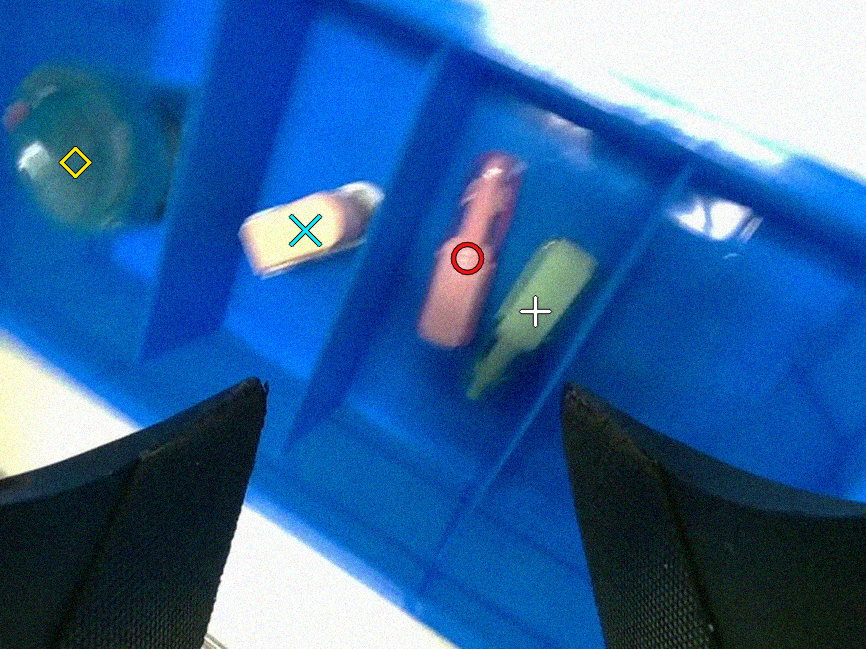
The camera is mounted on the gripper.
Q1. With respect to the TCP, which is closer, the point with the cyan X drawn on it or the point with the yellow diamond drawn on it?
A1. the point with the cyan X drawn on it

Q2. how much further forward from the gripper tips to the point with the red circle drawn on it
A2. 84 millimetres

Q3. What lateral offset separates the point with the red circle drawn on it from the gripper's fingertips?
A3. right: 20 millimetres

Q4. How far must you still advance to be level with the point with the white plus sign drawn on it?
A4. 65 millimetres

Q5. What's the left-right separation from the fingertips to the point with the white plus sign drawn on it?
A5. right: 48 millimetres

